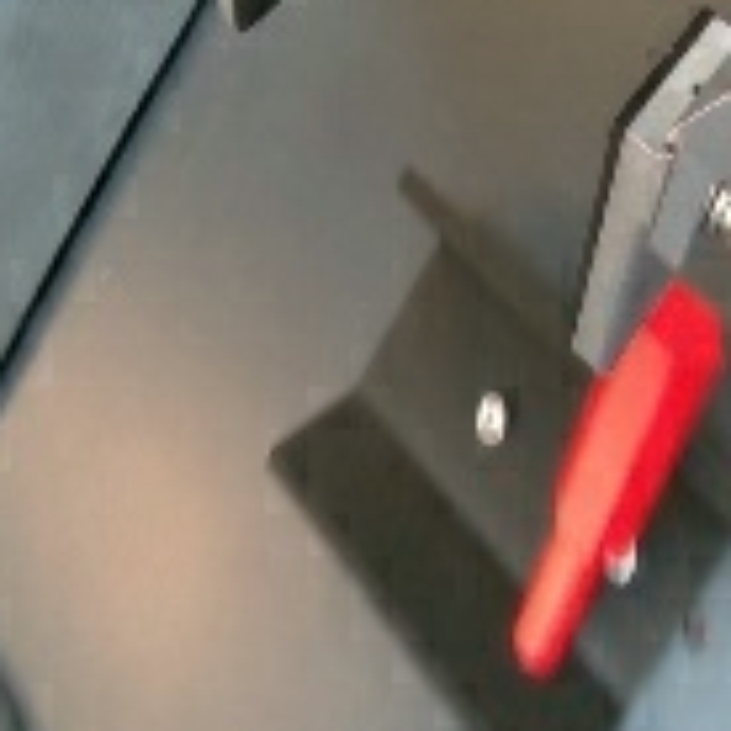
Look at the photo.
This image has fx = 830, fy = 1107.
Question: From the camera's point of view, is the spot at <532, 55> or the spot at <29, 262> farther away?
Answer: I'd go with the spot at <29, 262>.

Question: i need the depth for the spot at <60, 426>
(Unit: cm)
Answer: The camera is 36.3 centimetres from the spot at <60, 426>.

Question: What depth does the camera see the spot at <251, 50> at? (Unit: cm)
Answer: 34.6 centimetres from the camera.

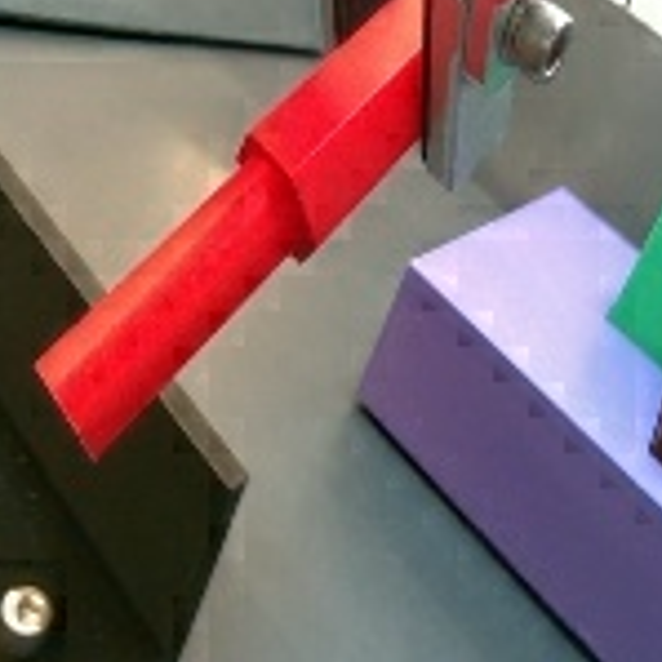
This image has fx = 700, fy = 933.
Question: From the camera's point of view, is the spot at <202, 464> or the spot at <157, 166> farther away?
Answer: I'd go with the spot at <157, 166>.

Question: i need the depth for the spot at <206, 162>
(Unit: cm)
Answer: The camera is 36.4 centimetres from the spot at <206, 162>.

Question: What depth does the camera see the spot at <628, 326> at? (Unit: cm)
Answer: 31.3 centimetres from the camera.

